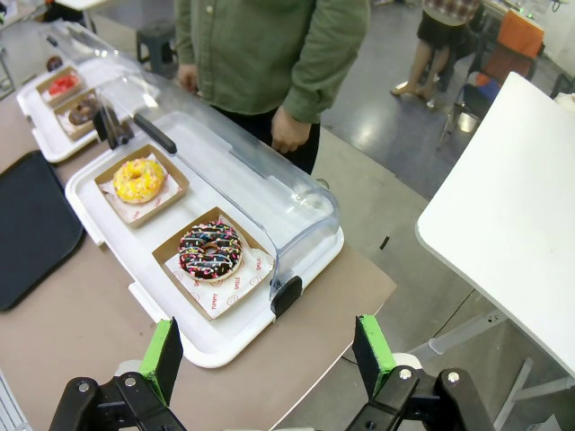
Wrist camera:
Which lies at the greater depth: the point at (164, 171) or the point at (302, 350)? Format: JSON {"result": "point at (164, 171)"}
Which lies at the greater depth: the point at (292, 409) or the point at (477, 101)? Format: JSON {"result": "point at (477, 101)"}
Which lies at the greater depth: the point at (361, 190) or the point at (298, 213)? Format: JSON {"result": "point at (361, 190)"}
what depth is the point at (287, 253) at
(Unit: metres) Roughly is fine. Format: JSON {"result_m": 0.34}
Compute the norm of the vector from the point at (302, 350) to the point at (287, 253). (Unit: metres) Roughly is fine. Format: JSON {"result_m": 0.17}
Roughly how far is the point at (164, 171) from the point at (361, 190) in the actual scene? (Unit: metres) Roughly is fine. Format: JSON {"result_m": 1.35}
